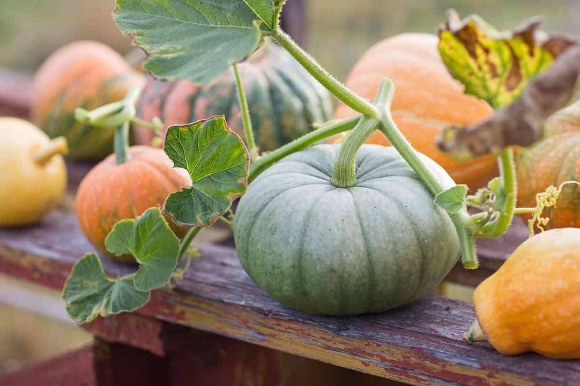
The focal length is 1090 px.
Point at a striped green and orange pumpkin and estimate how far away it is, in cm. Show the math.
Location: (265, 96)
Endpoints: (138, 107), (329, 94)
Apparent span = √((329 - 138)² + (107 - 94)²) = 191 px
Actual span ≈ 25.1 cm
Depth = focal length × actual span / apparent span = 1090 × 25.1 / 191 = 143.2 cm
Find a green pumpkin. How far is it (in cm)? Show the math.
Location: (345, 233)
Endpoints: (234, 229), (458, 240)
Apparent span = √((458 - 234)² + (240 - 229)²) = 224 px
Actual span ≈ 19.9 cm
Depth = focal length × actual span / apparent span = 1090 × 19.9 / 224 = 96.8 cm
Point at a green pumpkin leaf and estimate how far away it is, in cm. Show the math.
Location: (496, 56)
Endpoints: (440, 51), (569, 46)
Apparent span = √((569 - 440)² + (51 - 46)²) = 129 px
Actual span ≈ 10.3 cm
Depth = focal length × actual span / apparent span = 1090 × 10.3 / 129 = 87.0 cm
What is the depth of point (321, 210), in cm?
96.4
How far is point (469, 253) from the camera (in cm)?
94.4
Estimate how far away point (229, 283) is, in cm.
110.5
